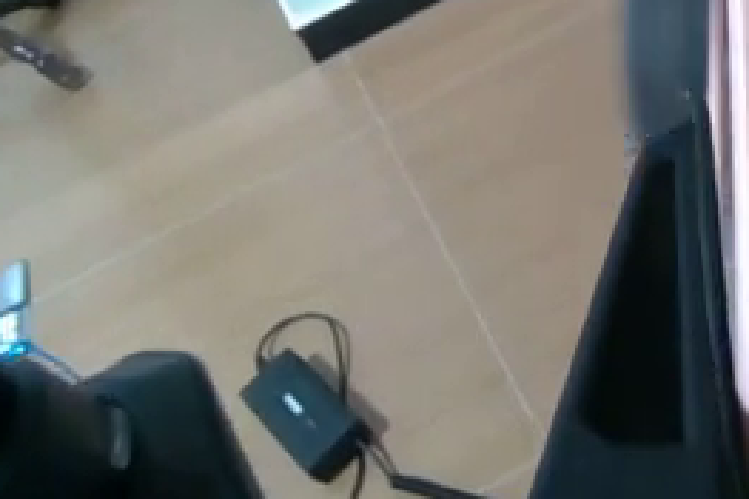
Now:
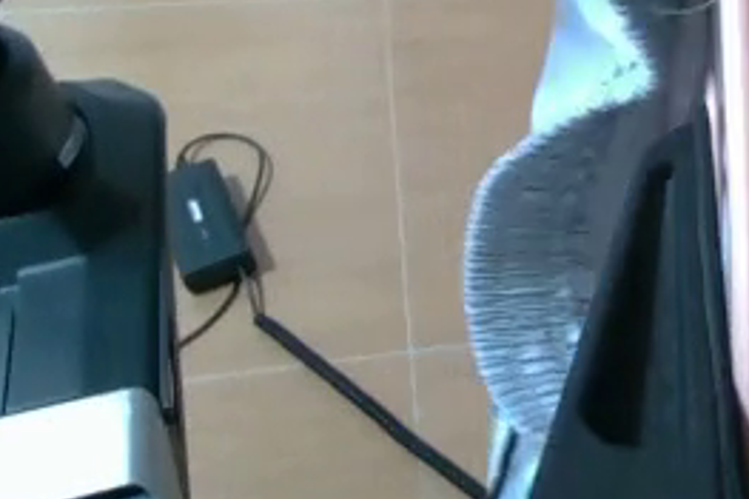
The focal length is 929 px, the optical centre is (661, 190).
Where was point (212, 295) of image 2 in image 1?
[341, 478]
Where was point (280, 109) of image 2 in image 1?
[330, 272]
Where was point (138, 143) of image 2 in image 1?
[185, 412]
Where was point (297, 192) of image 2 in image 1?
[378, 346]
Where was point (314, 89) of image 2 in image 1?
[353, 239]
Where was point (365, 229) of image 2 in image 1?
[456, 351]
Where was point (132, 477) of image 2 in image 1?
out of view
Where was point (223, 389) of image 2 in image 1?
out of view
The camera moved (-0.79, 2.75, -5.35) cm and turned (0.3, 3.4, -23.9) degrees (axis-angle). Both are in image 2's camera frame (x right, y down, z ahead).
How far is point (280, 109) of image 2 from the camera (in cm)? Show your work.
In image 1: (330, 272)
Lens distortion: small
With the camera's turn undone = (330, 272) rotated by (-0.3, -3.4, 23.9) degrees = (262, 123)
Parallax in x = 262 − 280 = -18 px
Pixels from centre = 262 − 661 = -399 px
Depth = (focal length × move right − pixels from centre × move ahead) ÷ parallax = (929 × (-0.79) − (-399) × (-5.35)) ÷ (-18) = (-733.91 − 2134.65) ÷ (-18) = -2868.56 ÷ (-18) = 159.4 cm
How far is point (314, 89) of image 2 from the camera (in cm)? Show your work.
In image 1: (353, 239)
Lens distortion: small
With the camera's turn undone = (353, 239) rotated by (-0.3, -3.4, 23.9) degrees = (298, 102)
Parallax in x = 298 − 314 = -16 px
Pixels from centre = 298 − 661 = -363 px
Depth = (focal length × move right − pixels from centre × move ahead) ÷ parallax = (929 × (-0.79) − (-363) × (-5.35)) ÷ (-16) = (-733.91 − 1942.05) ÷ (-16) = -2675.96 ÷ (-16) = 167.2 cm
